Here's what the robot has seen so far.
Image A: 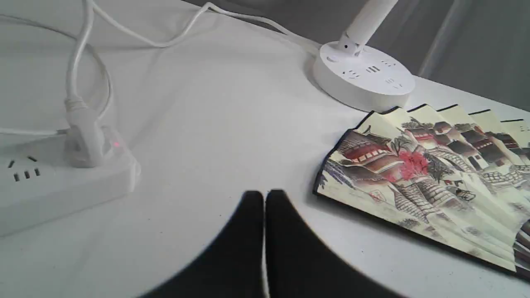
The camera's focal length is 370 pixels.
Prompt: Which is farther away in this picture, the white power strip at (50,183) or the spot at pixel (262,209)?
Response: the white power strip at (50,183)

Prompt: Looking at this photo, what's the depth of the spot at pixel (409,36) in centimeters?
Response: about 124.8 cm

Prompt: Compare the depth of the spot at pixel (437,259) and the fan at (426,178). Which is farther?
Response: the fan at (426,178)

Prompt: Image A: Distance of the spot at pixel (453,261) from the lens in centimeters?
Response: about 34.2 cm

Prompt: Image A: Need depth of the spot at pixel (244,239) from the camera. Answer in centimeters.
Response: about 8.4 cm

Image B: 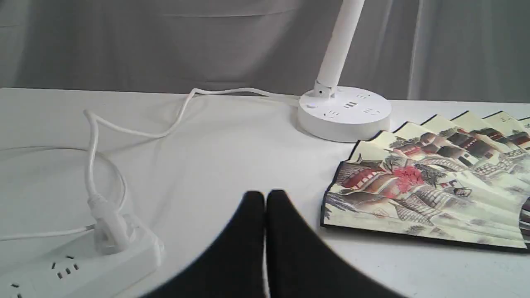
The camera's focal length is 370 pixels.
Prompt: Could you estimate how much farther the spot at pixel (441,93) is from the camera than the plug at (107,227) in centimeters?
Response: about 104.4 cm

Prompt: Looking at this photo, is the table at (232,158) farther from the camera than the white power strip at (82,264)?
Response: yes

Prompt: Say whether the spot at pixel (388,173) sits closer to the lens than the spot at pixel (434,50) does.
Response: yes

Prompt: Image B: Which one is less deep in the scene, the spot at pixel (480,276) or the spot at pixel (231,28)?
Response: the spot at pixel (480,276)

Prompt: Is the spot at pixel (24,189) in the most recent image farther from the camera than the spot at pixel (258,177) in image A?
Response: yes

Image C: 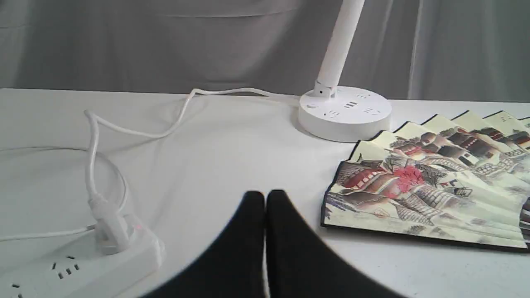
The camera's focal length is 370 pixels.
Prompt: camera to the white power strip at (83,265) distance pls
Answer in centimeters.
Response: about 31.5 cm

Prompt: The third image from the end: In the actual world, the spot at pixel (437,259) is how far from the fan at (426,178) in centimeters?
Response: about 9.9 cm

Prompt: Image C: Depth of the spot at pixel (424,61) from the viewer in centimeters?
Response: about 131.7 cm

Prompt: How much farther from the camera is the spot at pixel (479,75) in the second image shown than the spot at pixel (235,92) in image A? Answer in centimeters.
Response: 86.6 cm

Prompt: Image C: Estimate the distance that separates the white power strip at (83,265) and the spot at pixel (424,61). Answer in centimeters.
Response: about 128.2 cm

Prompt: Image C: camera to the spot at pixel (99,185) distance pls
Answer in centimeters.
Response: about 46.7 cm

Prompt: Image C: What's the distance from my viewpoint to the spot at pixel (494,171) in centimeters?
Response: about 46.7 cm

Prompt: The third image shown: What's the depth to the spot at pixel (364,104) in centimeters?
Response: about 59.8 cm

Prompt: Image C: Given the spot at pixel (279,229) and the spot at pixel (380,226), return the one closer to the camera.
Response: the spot at pixel (279,229)

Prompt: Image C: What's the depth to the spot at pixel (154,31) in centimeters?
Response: about 143.1 cm

